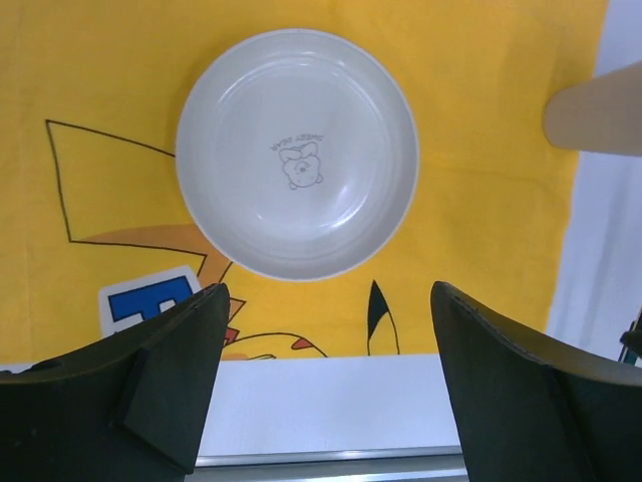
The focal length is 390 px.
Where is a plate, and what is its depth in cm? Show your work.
Location: (297, 145)
Edges: (297, 29), (297, 280)
Span in pixels = 280 - 29 = 251 px
Physical span ≈ 19.8 cm
Distance from the camera = focal length × physical span / span in pixels = 390 × 19.8 / 251 = 30.8 cm
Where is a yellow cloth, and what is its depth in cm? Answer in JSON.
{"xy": [98, 67], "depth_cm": 28.5}
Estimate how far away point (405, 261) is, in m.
0.38
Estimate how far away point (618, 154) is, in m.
0.34
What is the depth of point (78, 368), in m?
0.07
